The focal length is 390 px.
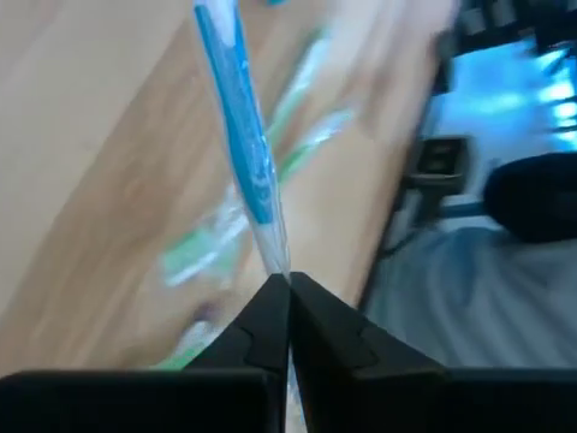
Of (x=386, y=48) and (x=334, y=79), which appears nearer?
(x=334, y=79)

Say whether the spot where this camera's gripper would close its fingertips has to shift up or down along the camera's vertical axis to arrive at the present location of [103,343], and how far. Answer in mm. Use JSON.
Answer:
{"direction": "down", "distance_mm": 38}

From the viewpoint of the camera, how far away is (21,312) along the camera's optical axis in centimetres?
14.5

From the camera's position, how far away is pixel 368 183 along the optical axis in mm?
329

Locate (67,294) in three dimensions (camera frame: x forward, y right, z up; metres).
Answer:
(0.158, -0.094, -0.033)

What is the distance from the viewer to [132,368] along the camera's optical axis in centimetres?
18.1

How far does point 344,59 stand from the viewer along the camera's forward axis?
0.297 meters

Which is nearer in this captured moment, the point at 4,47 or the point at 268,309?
the point at 268,309

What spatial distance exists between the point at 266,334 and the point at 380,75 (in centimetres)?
31.1

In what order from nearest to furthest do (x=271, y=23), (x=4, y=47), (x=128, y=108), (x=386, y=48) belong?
(x=4, y=47) → (x=128, y=108) → (x=271, y=23) → (x=386, y=48)

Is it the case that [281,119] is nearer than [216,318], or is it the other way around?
[216,318]

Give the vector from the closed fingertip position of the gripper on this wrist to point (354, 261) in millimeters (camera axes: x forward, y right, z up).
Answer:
(209, 51, -16)

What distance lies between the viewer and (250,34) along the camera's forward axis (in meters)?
0.227

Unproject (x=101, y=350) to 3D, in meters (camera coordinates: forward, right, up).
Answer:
(0.169, -0.085, -0.061)

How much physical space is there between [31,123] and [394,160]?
0.291 m

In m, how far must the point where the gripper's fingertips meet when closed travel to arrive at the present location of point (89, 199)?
0.106

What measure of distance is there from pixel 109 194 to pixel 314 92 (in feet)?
0.527

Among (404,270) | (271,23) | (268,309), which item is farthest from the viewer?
(404,270)

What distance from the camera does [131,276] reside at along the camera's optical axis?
17.9 centimetres

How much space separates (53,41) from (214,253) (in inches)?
4.88

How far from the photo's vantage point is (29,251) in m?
0.146

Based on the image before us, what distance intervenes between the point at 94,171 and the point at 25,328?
0.070 meters

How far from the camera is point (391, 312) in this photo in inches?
14.46

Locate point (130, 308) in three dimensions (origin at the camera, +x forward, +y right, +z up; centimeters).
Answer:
(17.9, -7.5, -4.4)

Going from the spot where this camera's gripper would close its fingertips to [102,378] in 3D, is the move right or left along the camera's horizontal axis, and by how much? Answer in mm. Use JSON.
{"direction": "left", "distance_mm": 17}

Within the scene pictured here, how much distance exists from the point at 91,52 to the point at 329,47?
6.83 inches

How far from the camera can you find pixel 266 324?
0.073 m
